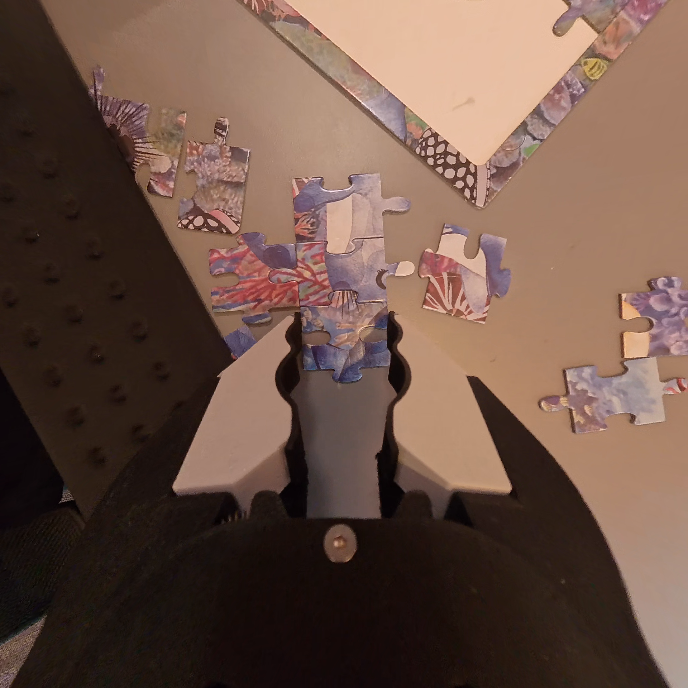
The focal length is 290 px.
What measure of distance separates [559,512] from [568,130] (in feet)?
0.623

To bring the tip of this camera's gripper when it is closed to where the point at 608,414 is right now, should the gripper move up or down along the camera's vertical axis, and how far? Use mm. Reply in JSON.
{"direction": "down", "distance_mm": 52}

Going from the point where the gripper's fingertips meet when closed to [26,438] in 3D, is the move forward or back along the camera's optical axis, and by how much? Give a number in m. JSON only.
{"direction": "forward", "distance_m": 0.046}

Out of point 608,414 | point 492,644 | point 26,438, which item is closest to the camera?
point 492,644

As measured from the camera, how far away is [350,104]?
15.5 cm

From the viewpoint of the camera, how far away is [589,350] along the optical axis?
15.4 cm

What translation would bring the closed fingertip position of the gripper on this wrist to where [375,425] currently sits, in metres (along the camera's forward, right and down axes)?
(0.002, 0.016, 0.059)

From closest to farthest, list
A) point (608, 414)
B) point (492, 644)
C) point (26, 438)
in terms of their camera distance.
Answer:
point (492, 644), point (608, 414), point (26, 438)

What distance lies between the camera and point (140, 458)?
0.067 meters

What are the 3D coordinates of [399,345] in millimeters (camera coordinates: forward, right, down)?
(107, 20, 1)

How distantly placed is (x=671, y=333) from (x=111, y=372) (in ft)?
0.928

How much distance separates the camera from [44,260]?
0.448 feet

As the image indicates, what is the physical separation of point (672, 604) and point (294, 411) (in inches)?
9.11

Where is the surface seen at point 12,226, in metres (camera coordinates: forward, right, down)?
(0.137, -0.157, -0.056)

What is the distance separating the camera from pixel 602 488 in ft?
0.500

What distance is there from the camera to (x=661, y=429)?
0.152 metres

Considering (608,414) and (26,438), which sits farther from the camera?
(26,438)

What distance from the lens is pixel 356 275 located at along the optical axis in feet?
0.508

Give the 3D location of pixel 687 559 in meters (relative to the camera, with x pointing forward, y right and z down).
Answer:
(0.151, 0.180, 0.113)

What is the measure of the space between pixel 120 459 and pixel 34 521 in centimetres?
18.7

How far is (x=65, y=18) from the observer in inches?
6.17

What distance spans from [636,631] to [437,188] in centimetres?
16.8

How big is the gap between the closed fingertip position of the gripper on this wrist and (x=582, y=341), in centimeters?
12.7

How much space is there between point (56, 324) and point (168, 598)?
152 mm

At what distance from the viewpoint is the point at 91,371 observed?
13.7 cm

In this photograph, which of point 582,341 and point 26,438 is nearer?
point 582,341

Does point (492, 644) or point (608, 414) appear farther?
point (608, 414)
